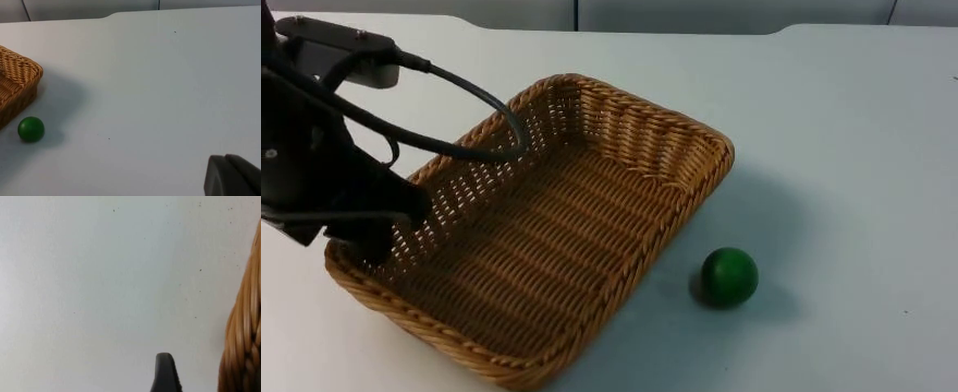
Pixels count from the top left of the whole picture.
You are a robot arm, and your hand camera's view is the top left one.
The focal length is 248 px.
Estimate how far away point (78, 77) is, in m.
0.567
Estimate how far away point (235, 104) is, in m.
0.503
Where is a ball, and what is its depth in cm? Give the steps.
Pixel: (31, 129)
Endpoints: (31, 116), (31, 142)
Apparent span = 142 - 116 = 26 px
True span ~ 4.7 cm
Depth = focal length * true span / apparent span = 248 * 4.7 / 26 = 44.8 cm
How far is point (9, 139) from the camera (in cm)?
46.5
